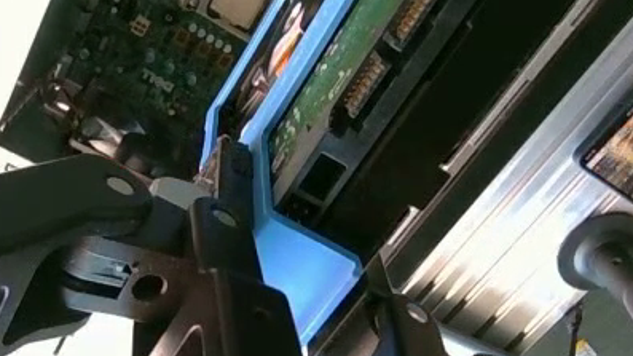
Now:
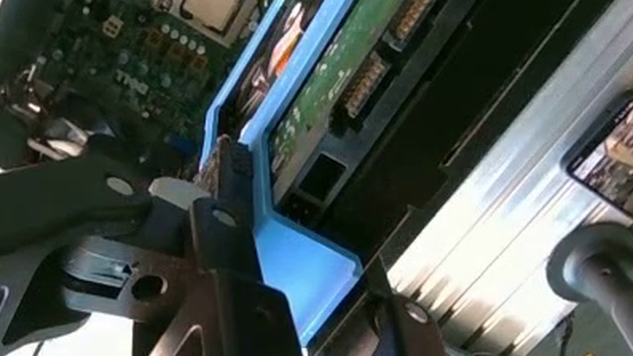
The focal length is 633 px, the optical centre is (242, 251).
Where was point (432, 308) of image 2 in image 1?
[446, 299]
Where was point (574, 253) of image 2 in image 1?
[585, 242]
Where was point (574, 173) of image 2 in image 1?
[587, 164]
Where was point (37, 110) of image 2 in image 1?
[66, 109]
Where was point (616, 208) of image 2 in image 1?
[625, 198]
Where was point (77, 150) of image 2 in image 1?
[112, 149]
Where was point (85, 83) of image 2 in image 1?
[111, 82]
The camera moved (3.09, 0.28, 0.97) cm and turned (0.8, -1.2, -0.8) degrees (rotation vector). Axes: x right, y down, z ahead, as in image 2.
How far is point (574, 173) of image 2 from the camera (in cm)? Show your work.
Same point in image 1: (587, 164)
Lens distortion: small
Corrected for the turn = (587, 164) rotated by (-0.8, 1.2, 0.8) degrees = (605, 177)
Parallax in x = 605 − 574 = 31 px
Pixels from centre = 605 − 242 = 363 px
Depth = (focal length × move right − pixels from centre × move ahead) ÷ parallax = (633 × 3.09 − 363 × 0.97) ÷ 31 = (1955.97 − 352.11) ÷ 31 = 1603.86 ÷ 31 = 51.7 cm
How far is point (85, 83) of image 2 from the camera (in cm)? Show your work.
Same point in image 1: (111, 82)
Lens distortion: small
Corrected for the turn = (111, 82) rotated by (-0.8, 1.2, 0.8) degrees = (128, 90)
Parallax in x = 128 − 85 = 43 px
Pixels from centre = 128 − 242 = -114 px
Depth = (focal length × move right − pixels from centre × move ahead) ÷ parallax = (633 × 3.09 − (-114) × 0.97) ÷ 43 = (1955.97 − (-110.58)) ÷ 43 = 2066.55 ÷ 43 = 48.1 cm
